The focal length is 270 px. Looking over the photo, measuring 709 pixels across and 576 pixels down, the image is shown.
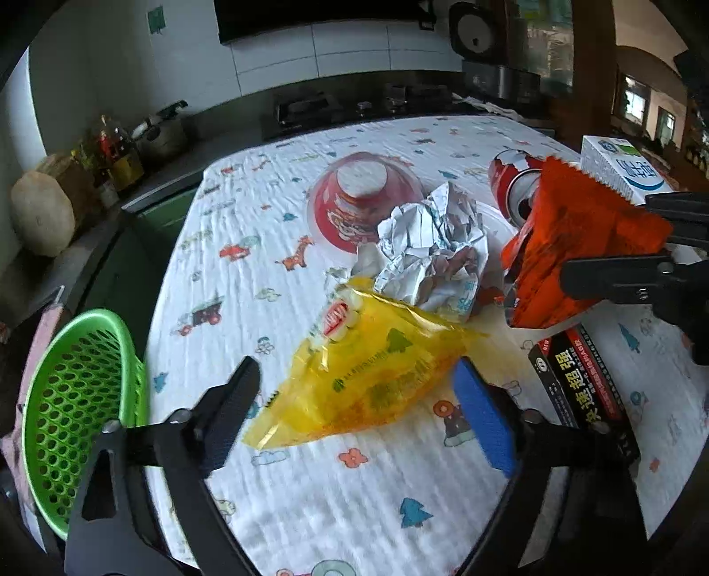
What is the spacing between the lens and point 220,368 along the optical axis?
0.553 ft

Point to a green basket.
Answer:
[75, 398]

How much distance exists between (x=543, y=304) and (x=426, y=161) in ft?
1.04

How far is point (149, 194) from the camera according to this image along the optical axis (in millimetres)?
538

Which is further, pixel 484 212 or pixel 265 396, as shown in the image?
pixel 484 212

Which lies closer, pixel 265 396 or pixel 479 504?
pixel 479 504

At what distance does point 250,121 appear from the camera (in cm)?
91.7

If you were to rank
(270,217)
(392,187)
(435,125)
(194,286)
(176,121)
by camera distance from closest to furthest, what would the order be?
(392,187), (194,286), (270,217), (435,125), (176,121)

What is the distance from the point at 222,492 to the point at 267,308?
0.14m

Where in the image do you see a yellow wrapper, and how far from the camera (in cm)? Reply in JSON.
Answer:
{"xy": [367, 372], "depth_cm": 11.2}

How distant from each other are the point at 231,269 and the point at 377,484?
216 millimetres

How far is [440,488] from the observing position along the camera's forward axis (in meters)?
0.11

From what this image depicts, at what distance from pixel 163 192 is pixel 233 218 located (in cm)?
45.9

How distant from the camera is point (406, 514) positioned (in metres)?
0.10

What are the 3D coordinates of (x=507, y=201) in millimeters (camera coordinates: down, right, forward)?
(-67, 119, 186)

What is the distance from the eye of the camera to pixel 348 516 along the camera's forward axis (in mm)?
102

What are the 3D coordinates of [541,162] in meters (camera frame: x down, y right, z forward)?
(-0.099, 0.148, 0.166)

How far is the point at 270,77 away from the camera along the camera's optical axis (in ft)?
2.71

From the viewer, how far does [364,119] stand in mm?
663
